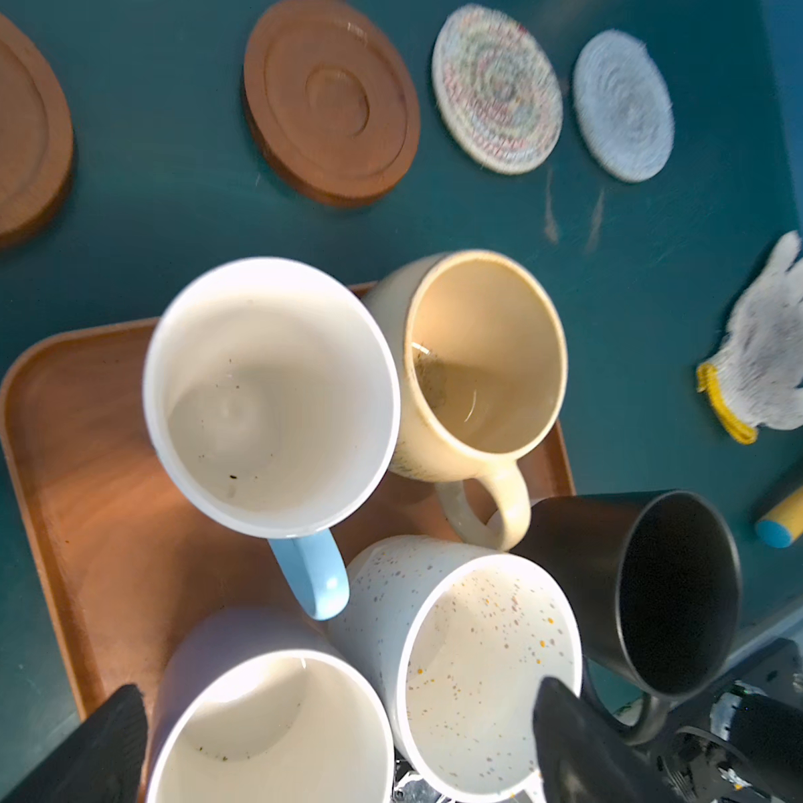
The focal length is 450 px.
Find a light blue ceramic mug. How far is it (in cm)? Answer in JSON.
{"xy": [272, 386], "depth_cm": 22.6}
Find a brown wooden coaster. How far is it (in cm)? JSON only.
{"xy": [330, 93], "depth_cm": 26.0}
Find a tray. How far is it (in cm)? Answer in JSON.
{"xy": [138, 564], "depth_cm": 21.7}
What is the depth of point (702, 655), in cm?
21.8
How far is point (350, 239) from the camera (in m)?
0.27
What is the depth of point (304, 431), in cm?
21.3
